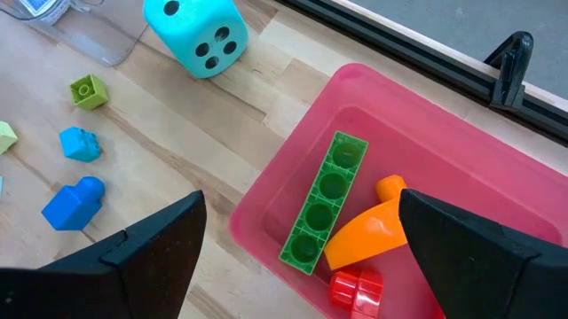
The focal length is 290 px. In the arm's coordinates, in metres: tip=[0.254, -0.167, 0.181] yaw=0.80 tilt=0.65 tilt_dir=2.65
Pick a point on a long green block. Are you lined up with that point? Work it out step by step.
Long green block: pixel (308, 237)
Going straight down, the gripper lands at: (330, 223)
Offset right in the image ≈ -0.019 m
Offset up in the image ≈ -0.012 m
Image right, in the arm's axes = (cos(yaw), sin(yaw)) = (cos(0.80), sin(0.80)) = (0.697, 0.717)
Image up, in the arm's axes = (-sin(yaw), cos(yaw)) = (-0.717, 0.697)
Move = offset right × image right + offset up × image up = -0.019 × (0.697, 0.717) + (-0.012) × (-0.717, 0.697) = (-0.005, -0.022) m
Target = tip + move = (0.254, -0.167) + (-0.005, -0.022) = (0.249, -0.189) m
Distance to move = √((-0.005)² + (-0.022)²) = 0.023 m
Lined up (within 0.02 m)? 0.023 ≥ 0.02, so no
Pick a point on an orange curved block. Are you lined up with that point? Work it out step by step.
Orange curved block: pixel (371, 235)
Going straight down, the gripper lands at: (330, 223)
Offset right in the image ≈ 0.035 m
Offset up in the image ≈ -0.010 m
Image right, in the arm's axes = (cos(yaw), sin(yaw)) = (cos(0.80), sin(0.80)) = (0.697, 0.717)
Image up, in the arm's axes = (-sin(yaw), cos(yaw)) = (-0.717, 0.697)
Move = offset right × image right + offset up × image up = 0.035 × (0.697, 0.717) + (-0.010) × (-0.717, 0.697) = (0.032, 0.018) m
Target = tip + move = (0.254, -0.167) + (0.032, 0.018) = (0.286, -0.149) m
Distance to move = √(0.032² + 0.018²) = 0.037 m
Lined up (within 0.02 m)? 0.037 ≥ 0.02, so no
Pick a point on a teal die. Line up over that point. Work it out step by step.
Teal die: pixel (200, 27)
Going straight down, the gripper lands at: (330, 223)
Offset right in the image ≈ -0.113 m
Offset up in the image ≈ 0.182 m
Image right, in the arm's axes = (cos(yaw), sin(yaw)) = (cos(0.80), sin(0.80)) = (0.697, 0.717)
Image up, in the arm's axes = (-sin(yaw), cos(yaw)) = (-0.717, 0.697)
Move = offset right × image right + offset up × image up = -0.113 × (0.697, 0.717) + 0.182 × (-0.717, 0.697) = (-0.209, 0.046) m
Target = tip + move = (0.254, -0.167) + (-0.209, 0.046) = (0.045, -0.121) m
Distance to move = √((-0.209)² + 0.046²) = 0.214 m
Lined up before moving (within 0.02 m)? 0.214 ≥ 0.02, so no
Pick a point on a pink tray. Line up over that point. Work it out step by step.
Pink tray: pixel (454, 163)
Going straight down, the gripper lands at: (330, 223)
Offset right in the image ≈ 0.122 m
Offset up in the image ≈ 0.058 m
Image right, in the arm's axes = (cos(yaw), sin(yaw)) = (cos(0.80), sin(0.80)) = (0.697, 0.717)
Image up, in the arm's axes = (-sin(yaw), cos(yaw)) = (-0.717, 0.697)
Move = offset right × image right + offset up × image up = 0.122 × (0.697, 0.717) + 0.058 × (-0.717, 0.697) = (0.043, 0.128) m
Target = tip + move = (0.254, -0.167) + (0.043, 0.128) = (0.297, -0.039) m
Distance to move = √(0.043² + 0.128²) = 0.135 m
Lined up before moving (within 0.02 m)? 0.135 ≥ 0.02, so no
